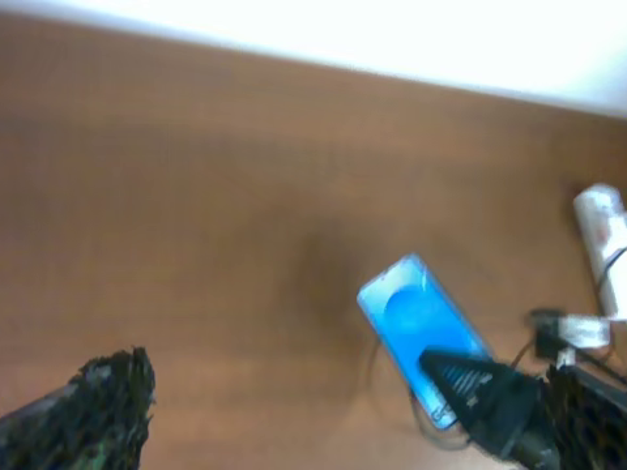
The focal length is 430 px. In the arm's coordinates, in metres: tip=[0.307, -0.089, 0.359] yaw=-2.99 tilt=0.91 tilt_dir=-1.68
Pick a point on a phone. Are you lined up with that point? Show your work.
Phone: at (416, 319)
Where the gripper would land if lowered vertically: (235, 412)
Gap right in the image ≈ 0.149 m
Gap up in the image ≈ 0.082 m
Image right, in the arm's axes = (cos(yaw), sin(yaw)) = (cos(-2.99), sin(-2.99)) = (-0.989, -0.151)
Image up, in the arm's axes = (-sin(yaw), cos(yaw)) = (0.151, -0.989)
Move = gap right × image right + gap up × image up = 0.149 × (-0.989, -0.151) + 0.082 × (0.151, -0.989) = (-0.135, -0.104) m
Goal = tip + move = (0.307, -0.089) + (-0.135, -0.104) = (0.172, -0.193) m
Length of the move = √((-0.135)² + (-0.104)²) = 0.170 m
Lined up (within 0.02 m)? 0.170 ≥ 0.02, so no
